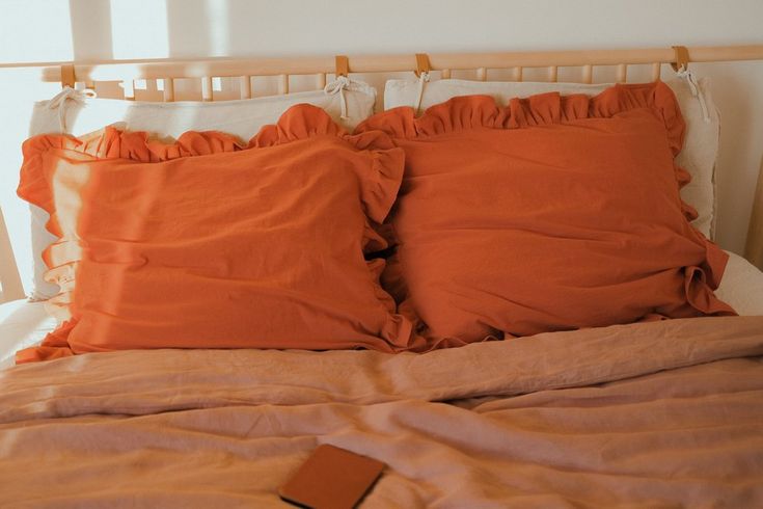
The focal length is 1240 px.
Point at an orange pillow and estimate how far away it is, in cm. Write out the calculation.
Location: (216, 239)
Edge pixels: (48, 248), (384, 242)
Size in pixels = √((384 − 48)² + (248 − 242)²) = 336 px
Actual size ≈ 60.4 cm
Depth = focal length × actual size ÷ size in pixels = 1240 × 60.4 ÷ 336 = 222.9 cm
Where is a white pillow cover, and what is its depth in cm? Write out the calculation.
Location: (172, 128)
Edge pixels: (32, 206), (372, 87)
Size in pixels = √((372 − 32)² + (206 − 87)²) = 360 px
Actual size ≈ 70.1 cm
Depth = focal length × actual size ÷ size in pixels = 1240 × 70.1 ÷ 360 = 241.5 cm
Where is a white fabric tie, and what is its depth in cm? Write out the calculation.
Location: (695, 90)
Edge pixels: (682, 67), (709, 121)
Size in pixels = √((709 − 682)² + (121 − 67)²) = 60 px
Actual size ≈ 12.3 cm
Depth = focal length × actual size ÷ size in pixels = 1240 × 12.3 ÷ 60 = 254.2 cm
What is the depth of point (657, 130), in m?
2.381
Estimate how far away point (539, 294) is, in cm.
218.7
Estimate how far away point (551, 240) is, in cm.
222.7
